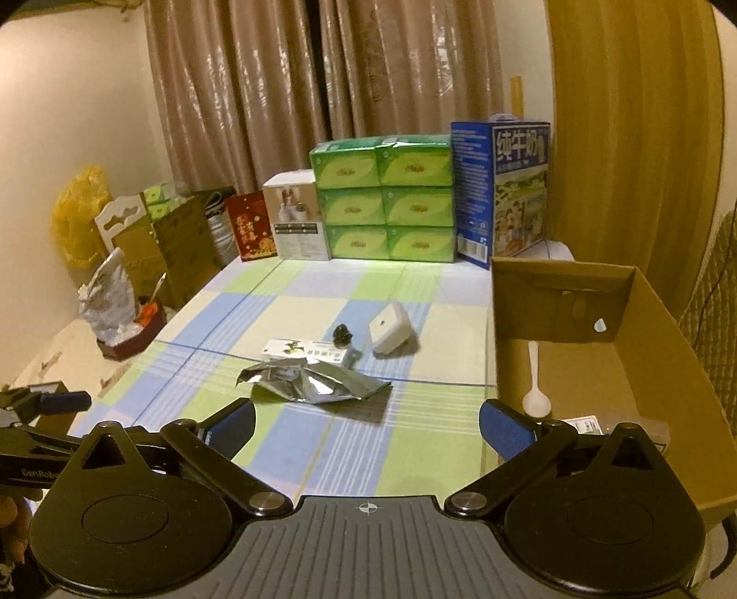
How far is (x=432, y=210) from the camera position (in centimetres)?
61.0

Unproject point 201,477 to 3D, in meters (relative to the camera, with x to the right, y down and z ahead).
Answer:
(-0.036, 0.035, 0.064)

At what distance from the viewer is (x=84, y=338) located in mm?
1130

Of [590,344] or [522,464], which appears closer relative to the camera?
[522,464]

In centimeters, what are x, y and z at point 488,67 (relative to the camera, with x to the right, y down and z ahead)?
(52.2, -107.8, 112.8)

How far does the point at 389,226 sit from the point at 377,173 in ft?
0.36

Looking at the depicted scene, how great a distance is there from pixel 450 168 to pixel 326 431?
465mm

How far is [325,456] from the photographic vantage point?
35.6cm

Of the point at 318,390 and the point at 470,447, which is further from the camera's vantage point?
the point at 318,390

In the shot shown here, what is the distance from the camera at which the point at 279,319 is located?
0.58 meters

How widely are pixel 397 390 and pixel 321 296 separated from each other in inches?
10.46

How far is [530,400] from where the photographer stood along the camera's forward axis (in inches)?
14.43

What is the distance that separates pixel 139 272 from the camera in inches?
45.26

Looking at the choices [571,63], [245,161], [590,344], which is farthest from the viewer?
[245,161]

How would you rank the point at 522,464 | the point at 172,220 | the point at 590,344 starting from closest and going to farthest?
the point at 522,464
the point at 590,344
the point at 172,220

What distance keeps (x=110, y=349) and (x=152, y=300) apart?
0.27 metres

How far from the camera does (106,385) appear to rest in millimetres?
892

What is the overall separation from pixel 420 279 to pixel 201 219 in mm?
1199

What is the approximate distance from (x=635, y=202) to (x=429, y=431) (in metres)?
0.71

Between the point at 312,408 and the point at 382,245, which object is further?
the point at 382,245

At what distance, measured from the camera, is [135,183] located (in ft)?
5.05

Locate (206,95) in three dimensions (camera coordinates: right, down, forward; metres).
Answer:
(-0.853, -1.186, 1.408)

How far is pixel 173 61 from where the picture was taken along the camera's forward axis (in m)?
1.31
